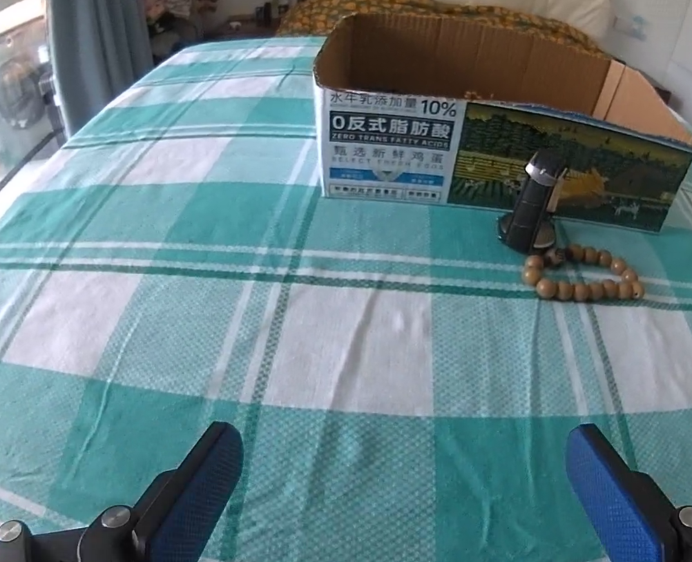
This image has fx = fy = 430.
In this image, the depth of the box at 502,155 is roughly 26 centimetres.
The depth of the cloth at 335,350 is 20 centimetres.
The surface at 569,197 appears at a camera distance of 27 centimetres.
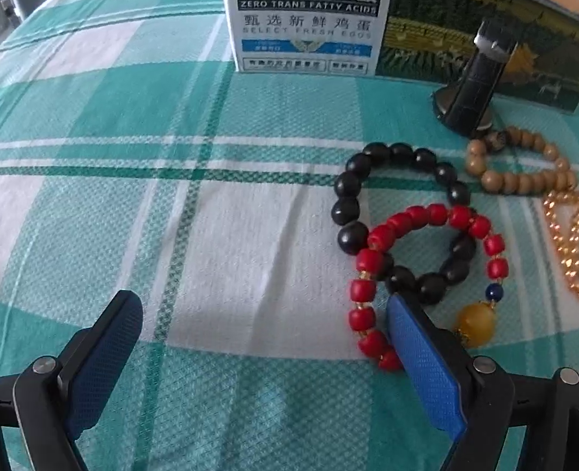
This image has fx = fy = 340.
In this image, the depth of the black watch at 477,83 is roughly 13 centimetres.
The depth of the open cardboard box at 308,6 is 15 centimetres.
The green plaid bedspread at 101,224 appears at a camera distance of 14 centimetres.
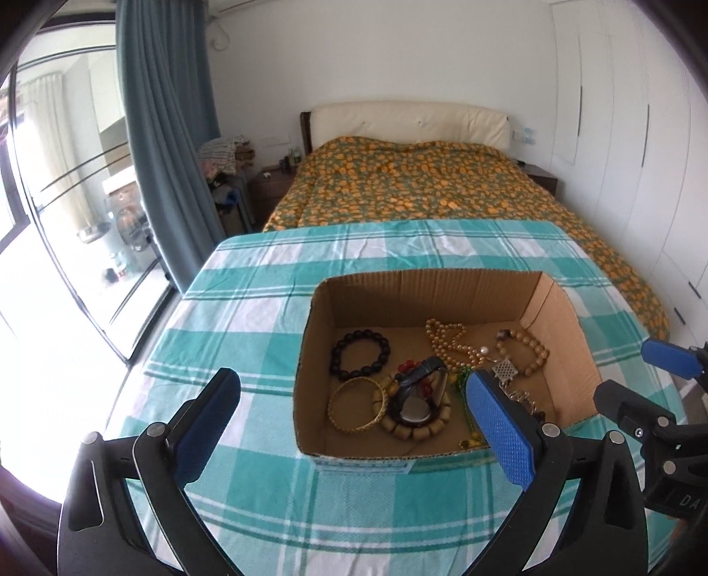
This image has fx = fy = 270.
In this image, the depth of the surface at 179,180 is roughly 133 centimetres.
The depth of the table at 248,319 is 41 centimetres.
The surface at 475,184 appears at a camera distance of 156 centimetres.
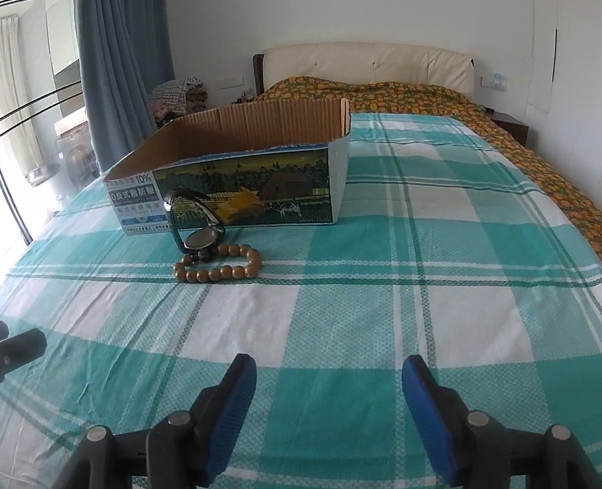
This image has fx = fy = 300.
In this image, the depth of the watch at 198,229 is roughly 31 centimetres.
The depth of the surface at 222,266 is 27 centimetres.
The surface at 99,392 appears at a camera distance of 17 centimetres.
